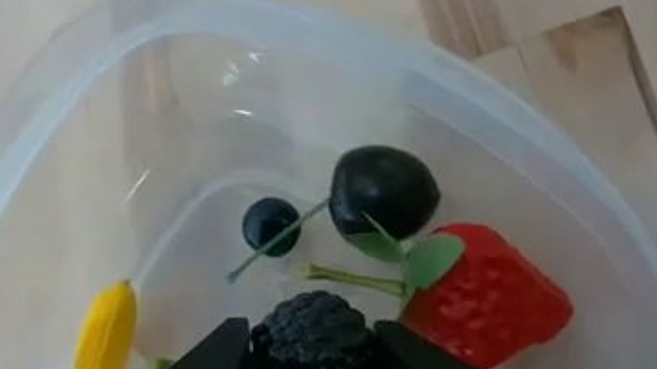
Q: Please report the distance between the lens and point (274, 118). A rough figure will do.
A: 18 centimetres.
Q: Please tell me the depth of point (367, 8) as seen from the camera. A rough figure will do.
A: 18 centimetres.
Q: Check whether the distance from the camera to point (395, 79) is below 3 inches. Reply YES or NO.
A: NO.
